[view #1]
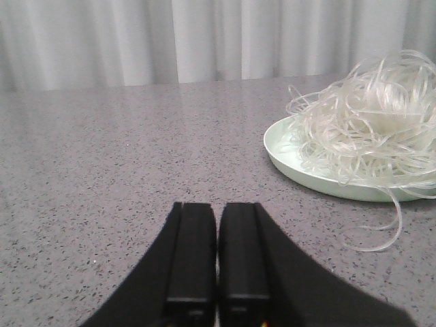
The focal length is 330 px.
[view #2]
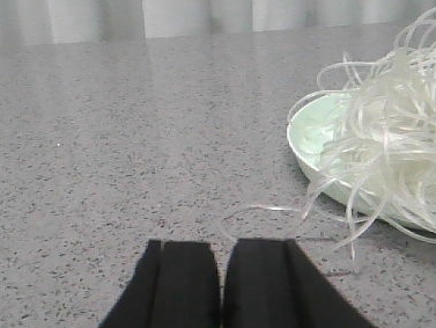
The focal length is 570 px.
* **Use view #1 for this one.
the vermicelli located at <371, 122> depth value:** 252 millimeters.
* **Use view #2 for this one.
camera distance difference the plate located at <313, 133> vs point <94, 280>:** 107 millimeters.
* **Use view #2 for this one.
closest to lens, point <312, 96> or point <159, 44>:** Point <312, 96>.
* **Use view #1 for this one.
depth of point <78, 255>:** 234 millimeters.
